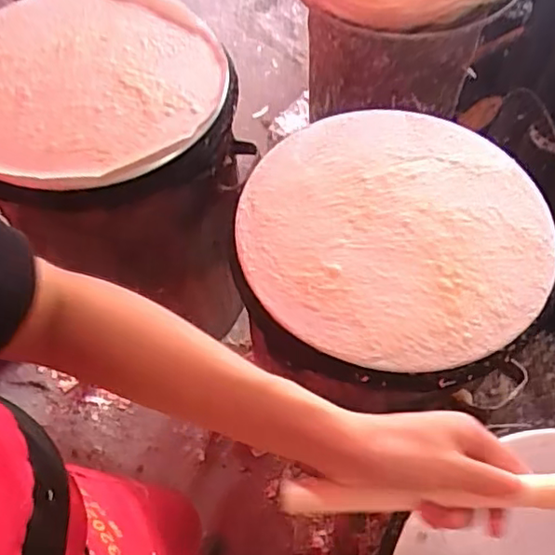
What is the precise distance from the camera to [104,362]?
0.394 meters

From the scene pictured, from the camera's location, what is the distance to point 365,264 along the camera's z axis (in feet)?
2.313

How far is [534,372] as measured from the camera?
1625 millimetres

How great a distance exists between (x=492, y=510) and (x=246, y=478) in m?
1.170

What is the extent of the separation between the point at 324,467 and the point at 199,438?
3.967 ft

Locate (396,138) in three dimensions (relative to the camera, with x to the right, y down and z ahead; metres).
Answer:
(0.160, -0.179, 0.824)

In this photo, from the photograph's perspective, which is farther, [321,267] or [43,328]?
[321,267]

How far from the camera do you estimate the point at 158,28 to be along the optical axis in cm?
92.2

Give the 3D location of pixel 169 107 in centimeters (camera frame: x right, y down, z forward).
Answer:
(-13.7, -21.7, 84.3)

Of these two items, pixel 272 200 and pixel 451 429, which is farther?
pixel 272 200

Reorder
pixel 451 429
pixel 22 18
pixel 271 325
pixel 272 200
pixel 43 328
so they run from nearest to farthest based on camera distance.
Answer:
pixel 451 429 < pixel 43 328 < pixel 271 325 < pixel 272 200 < pixel 22 18

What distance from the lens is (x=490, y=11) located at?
982mm

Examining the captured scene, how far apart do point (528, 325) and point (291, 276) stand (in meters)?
0.274

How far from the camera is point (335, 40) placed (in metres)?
1.048

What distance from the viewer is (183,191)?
0.834 meters

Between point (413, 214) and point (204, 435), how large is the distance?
0.970 meters

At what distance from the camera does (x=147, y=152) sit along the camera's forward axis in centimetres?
79.9

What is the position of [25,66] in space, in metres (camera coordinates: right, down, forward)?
(-0.327, -0.270, 0.866)

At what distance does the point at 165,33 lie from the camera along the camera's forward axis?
3.007 feet

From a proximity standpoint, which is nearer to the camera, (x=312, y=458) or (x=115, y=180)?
(x=312, y=458)

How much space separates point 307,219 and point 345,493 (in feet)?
1.413

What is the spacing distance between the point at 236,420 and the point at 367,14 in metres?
0.760

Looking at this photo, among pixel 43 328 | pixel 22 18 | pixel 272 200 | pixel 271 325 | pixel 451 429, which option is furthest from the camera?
pixel 22 18
